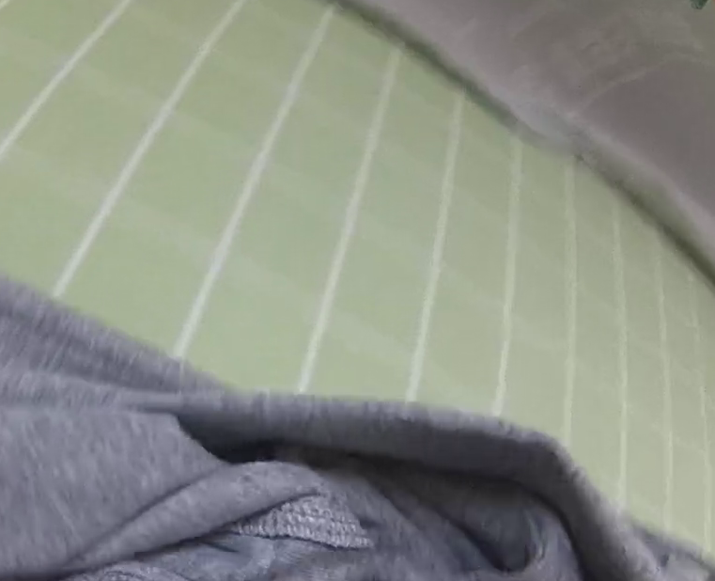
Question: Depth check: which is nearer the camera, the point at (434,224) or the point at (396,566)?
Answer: the point at (396,566)

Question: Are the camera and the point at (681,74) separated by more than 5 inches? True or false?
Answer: true

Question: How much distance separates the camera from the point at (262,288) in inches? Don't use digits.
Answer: nine inches

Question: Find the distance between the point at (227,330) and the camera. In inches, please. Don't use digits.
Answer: nine inches

